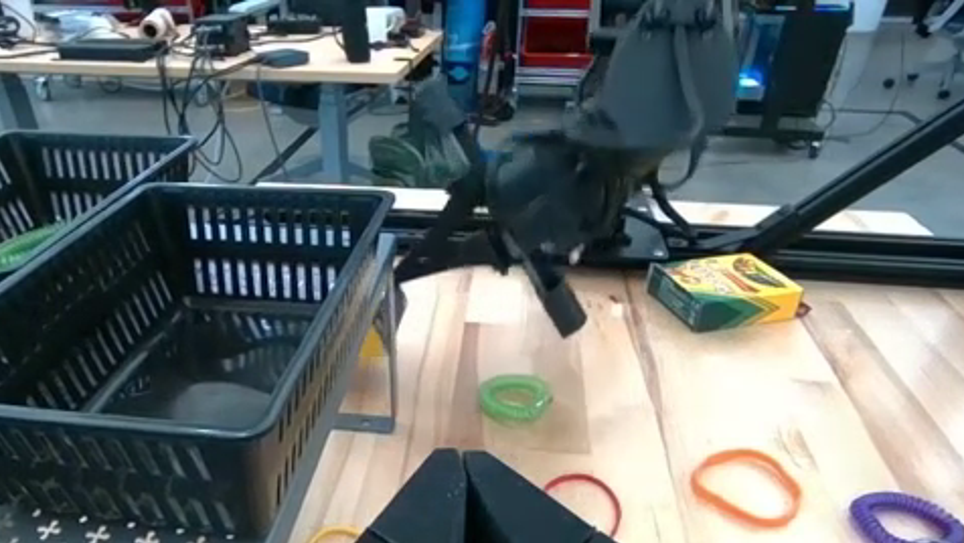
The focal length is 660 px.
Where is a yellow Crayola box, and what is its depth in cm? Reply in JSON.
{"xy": [726, 292], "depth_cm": 52.9}
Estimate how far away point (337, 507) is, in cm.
38.4
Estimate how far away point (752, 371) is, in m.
0.48
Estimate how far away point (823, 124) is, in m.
3.50
